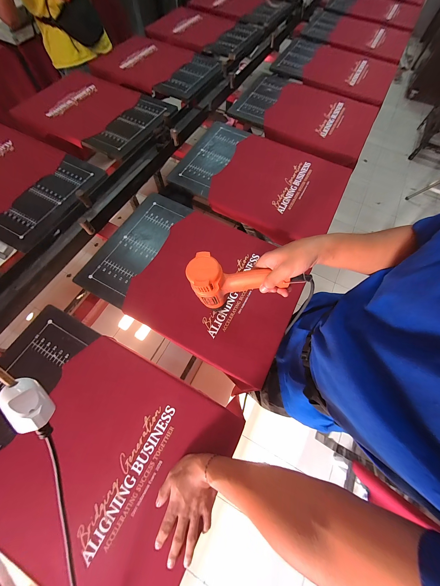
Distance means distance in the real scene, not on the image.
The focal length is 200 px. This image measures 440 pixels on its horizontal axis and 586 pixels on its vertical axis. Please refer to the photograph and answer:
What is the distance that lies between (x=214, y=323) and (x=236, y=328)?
0.060 metres

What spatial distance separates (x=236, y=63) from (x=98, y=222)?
1.207 metres

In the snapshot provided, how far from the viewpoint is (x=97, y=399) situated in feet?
1.493

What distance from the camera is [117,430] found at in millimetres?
440

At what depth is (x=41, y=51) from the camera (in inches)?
45.54

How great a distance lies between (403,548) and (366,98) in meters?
1.613

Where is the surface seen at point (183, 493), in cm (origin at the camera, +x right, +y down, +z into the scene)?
(-7.0, 38.6, 38.5)

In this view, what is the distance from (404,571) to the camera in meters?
0.152

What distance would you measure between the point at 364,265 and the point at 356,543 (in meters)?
0.371

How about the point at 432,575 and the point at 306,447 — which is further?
the point at 306,447

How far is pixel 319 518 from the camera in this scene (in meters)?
0.214

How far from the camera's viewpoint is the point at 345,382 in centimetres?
26.2

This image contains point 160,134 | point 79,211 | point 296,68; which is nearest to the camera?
point 79,211

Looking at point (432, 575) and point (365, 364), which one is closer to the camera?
point (432, 575)

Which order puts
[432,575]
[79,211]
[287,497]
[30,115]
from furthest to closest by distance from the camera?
[30,115], [79,211], [287,497], [432,575]

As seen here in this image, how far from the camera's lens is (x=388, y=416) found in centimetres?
19.8

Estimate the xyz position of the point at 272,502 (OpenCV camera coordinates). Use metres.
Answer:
(0.067, 0.267, 0.255)

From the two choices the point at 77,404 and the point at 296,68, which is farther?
the point at 296,68

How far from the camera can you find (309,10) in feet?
4.975

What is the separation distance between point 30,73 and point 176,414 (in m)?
2.063

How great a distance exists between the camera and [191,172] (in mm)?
774

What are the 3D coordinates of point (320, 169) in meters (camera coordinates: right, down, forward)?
(0.401, -0.494, 0.797)

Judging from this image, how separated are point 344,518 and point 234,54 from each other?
1896 mm
